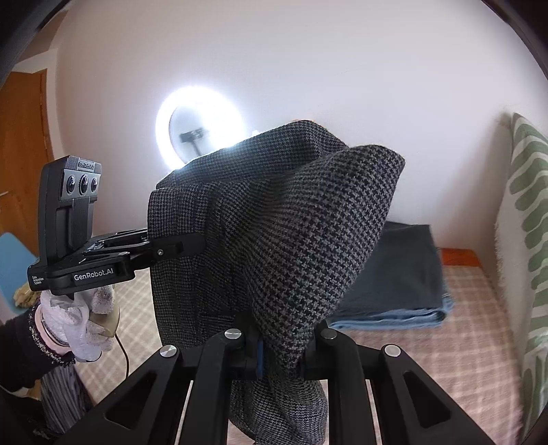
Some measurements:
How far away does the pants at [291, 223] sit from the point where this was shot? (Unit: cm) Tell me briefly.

Relative to the camera, the pants at [291, 223] sits at a depth of 8.5cm.

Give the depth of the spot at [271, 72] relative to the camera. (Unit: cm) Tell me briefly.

The z-distance from the camera to the spot at [271, 72] is 37.8cm.

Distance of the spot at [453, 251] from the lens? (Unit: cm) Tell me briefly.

The spot at [453, 251] is at a depth of 43.3cm.

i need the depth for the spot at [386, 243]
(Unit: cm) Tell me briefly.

Measured from the camera, the spot at [386, 243] is 37.0cm away.

